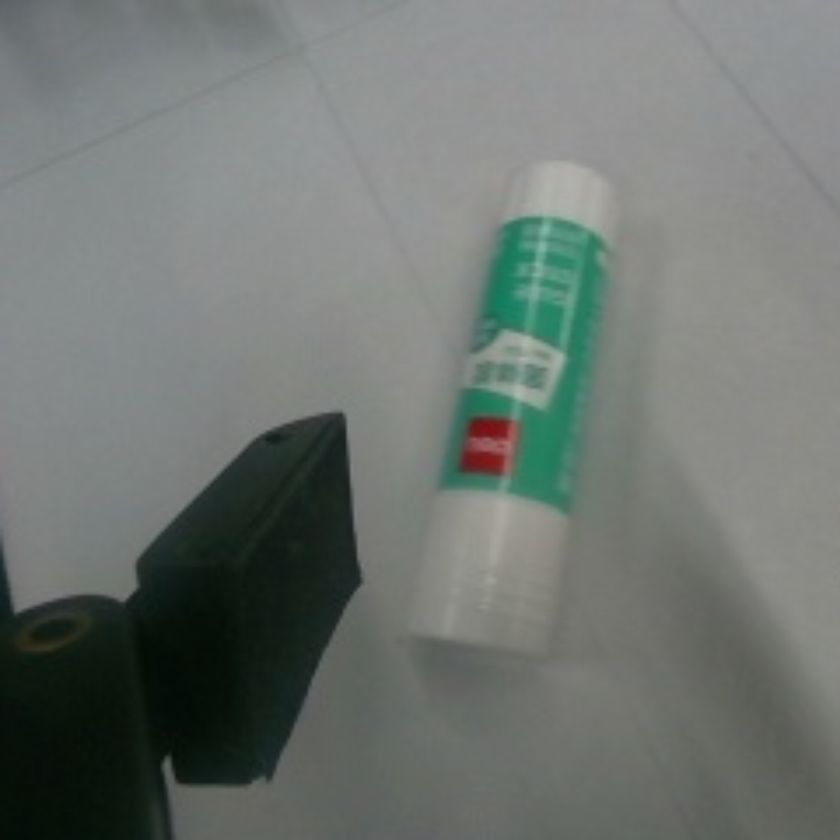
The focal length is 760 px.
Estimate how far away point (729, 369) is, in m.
0.160
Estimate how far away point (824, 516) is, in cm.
14.7
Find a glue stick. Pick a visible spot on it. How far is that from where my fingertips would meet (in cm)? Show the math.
Where the fingertips would meet: at (597, 478), depth ~ 11.2 cm
Glue stick: at (498, 512), depth ~ 12.7 cm
Ahead = object depth - fingertip depth = 12.7 - 11.2 = 1.5 cm
Right of the fingertips ~ -1.5 cm
Down from the fingertips ~ 0.7 cm
Total distance = sqrt(ahead**2 + right**2 + down**2) = sqrt(1.5**2 + (-1.5)**2 + 0.7**2) = 2.2 cm
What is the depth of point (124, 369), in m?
0.178
